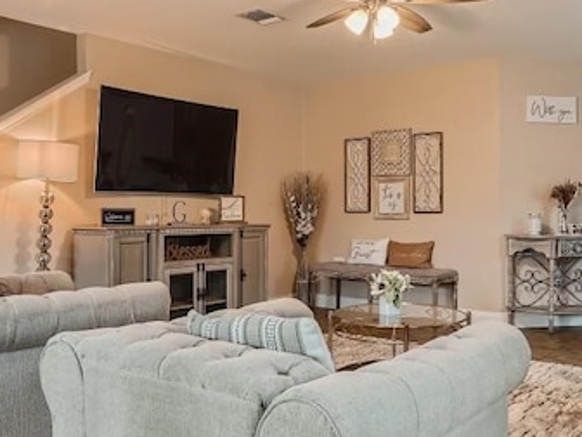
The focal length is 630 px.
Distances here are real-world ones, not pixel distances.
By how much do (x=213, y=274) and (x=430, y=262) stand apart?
2.05 metres

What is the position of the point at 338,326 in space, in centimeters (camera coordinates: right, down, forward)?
(30, 67, 391)

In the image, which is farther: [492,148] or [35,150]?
[492,148]

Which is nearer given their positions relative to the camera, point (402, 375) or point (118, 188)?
point (402, 375)

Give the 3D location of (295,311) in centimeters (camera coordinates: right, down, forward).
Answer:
(2, 33, 230)

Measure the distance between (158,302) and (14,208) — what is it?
273 centimetres

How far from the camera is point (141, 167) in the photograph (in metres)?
5.53

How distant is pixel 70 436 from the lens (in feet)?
5.64

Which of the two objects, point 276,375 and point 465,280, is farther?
point 465,280

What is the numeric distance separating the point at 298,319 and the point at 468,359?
43cm

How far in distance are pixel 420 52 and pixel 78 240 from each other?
3254 mm

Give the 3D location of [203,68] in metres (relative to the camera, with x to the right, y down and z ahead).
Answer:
(-0.80, -1.40, 6.06)

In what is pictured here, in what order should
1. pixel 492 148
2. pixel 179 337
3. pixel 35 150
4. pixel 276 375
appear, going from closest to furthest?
1. pixel 276 375
2. pixel 179 337
3. pixel 35 150
4. pixel 492 148

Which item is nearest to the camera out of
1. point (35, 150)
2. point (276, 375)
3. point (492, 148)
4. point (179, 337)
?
point (276, 375)

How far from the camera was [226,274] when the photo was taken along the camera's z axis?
578 centimetres

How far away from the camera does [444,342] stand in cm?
163

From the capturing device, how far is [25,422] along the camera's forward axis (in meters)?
2.55

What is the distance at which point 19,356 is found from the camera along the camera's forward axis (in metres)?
2.52

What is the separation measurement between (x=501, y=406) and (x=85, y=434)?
1108 millimetres

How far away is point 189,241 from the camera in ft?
18.7

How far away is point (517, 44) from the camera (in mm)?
5123

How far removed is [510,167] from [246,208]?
8.61ft

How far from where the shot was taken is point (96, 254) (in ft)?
16.4
